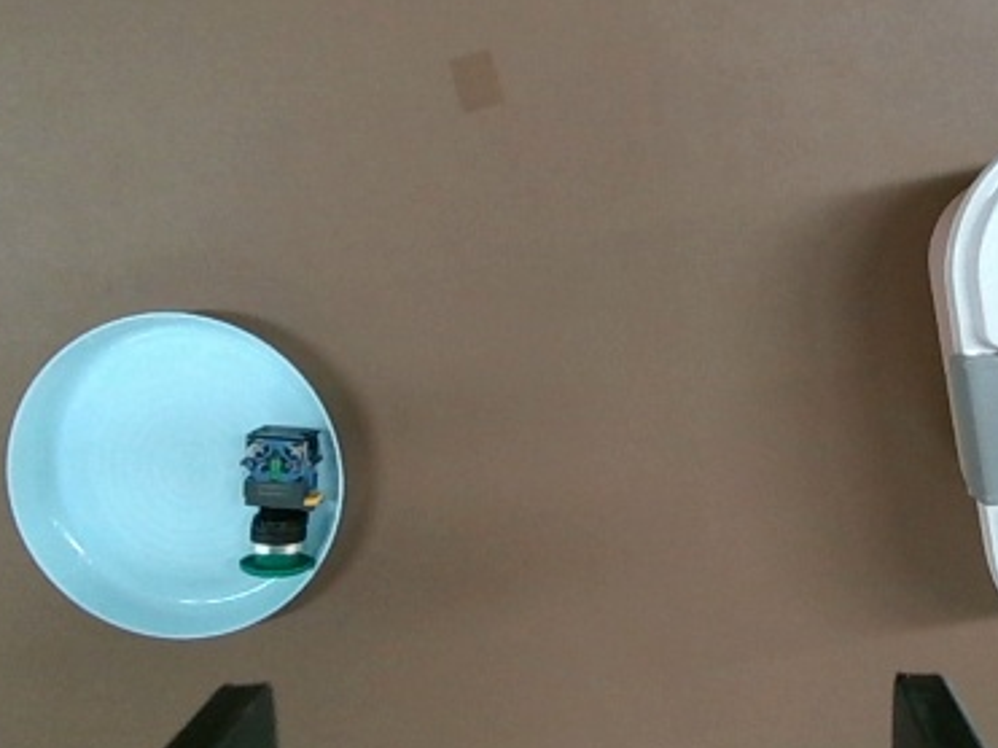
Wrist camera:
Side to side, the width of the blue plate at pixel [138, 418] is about 0.182 m.
